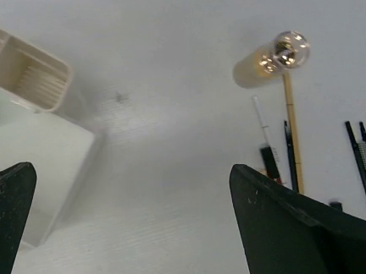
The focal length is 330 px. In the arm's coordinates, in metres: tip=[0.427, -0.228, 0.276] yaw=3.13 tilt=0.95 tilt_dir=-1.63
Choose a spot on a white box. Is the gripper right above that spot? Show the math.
White box: pixel (54, 178)
Where the gripper would land: (124, 157)
Gap right in the picture ≈ -0.084 m
Gap up in the picture ≈ -0.025 m
Picture right, in the arm's axes = (cos(yaw), sin(yaw)) = (cos(3.13), sin(3.13)) = (-1.000, 0.012)
Picture up, in the arm's axes = (-sin(yaw), cos(yaw)) = (-0.012, -1.000)
Move = gap right · picture right + gap up · picture up = -0.084 · (-1.000, 0.012) + (-0.025) · (-0.012, -1.000) = (0.084, 0.024) m
New position = tip + move = (0.427, -0.228) + (0.084, 0.024) = (0.511, -0.204) m
Distance to move = √(0.084² + 0.024²) = 0.087 m
Lined up (within 0.02 m)? 0.087 ≥ 0.02, so no
